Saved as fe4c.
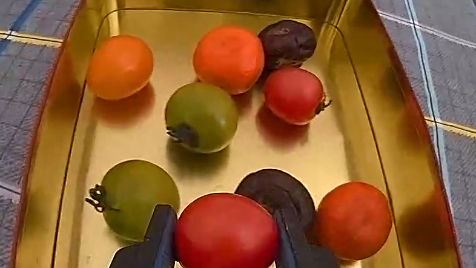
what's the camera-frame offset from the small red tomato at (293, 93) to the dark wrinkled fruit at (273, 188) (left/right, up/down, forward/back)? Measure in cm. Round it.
2 left; 4 down; 4 back

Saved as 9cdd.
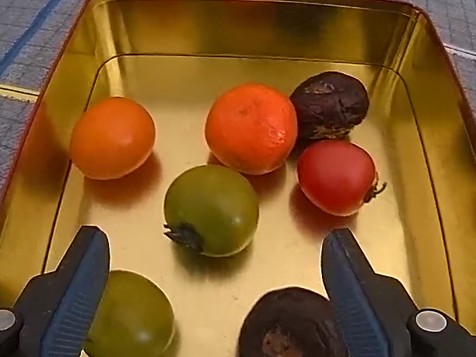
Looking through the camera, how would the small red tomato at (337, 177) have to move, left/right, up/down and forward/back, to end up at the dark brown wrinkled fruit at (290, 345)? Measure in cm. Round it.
2 left; 5 down; 4 back

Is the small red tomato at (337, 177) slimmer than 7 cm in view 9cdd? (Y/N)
Y

